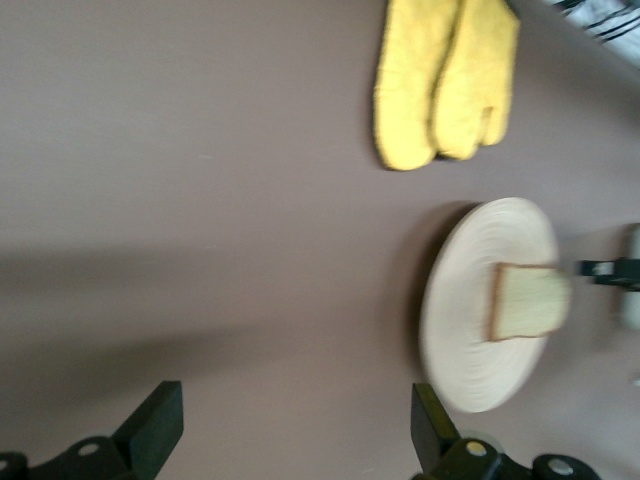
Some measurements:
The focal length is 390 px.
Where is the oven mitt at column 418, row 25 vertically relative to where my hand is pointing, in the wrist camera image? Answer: In the tool frame, the up-or-down offset from the tool line to the oven mitt at column 418, row 25 is 10.7 inches up.
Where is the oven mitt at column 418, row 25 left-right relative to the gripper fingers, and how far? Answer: With respect to the gripper tips, the lateral displacement of the oven mitt at column 418, row 25 is 4.4 inches right.
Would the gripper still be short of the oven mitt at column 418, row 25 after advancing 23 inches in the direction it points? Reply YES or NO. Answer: NO.
